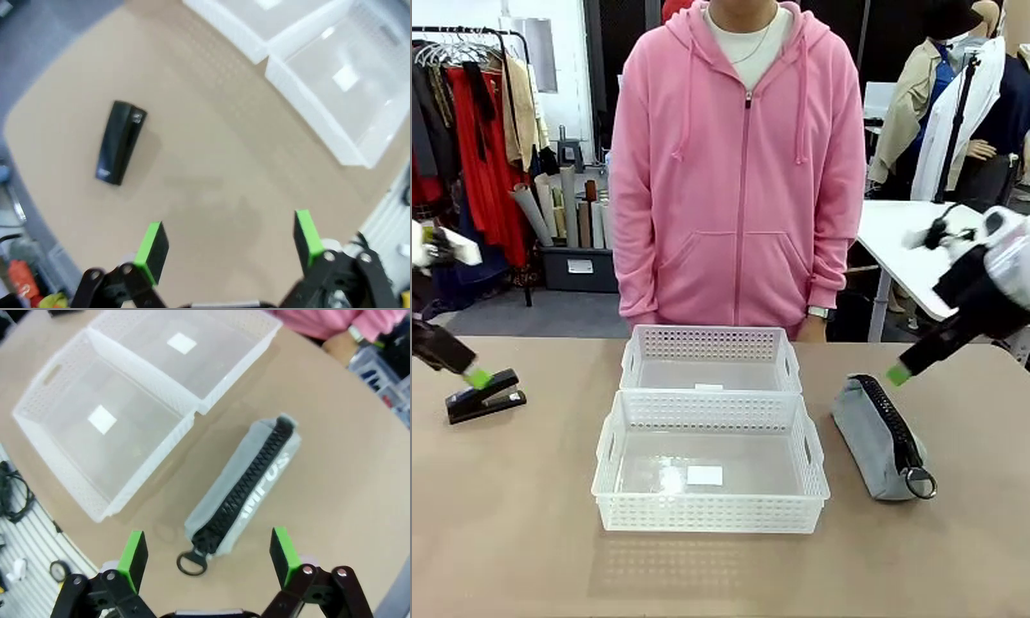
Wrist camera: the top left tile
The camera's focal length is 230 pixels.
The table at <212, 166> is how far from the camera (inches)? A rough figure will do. 13 inches
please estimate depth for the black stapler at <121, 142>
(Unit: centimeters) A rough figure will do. 29 centimeters
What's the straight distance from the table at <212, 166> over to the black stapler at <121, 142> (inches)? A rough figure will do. 5 inches
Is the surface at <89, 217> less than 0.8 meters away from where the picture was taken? yes
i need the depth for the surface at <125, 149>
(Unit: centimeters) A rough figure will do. 31 centimeters
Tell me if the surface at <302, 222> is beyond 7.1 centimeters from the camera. yes
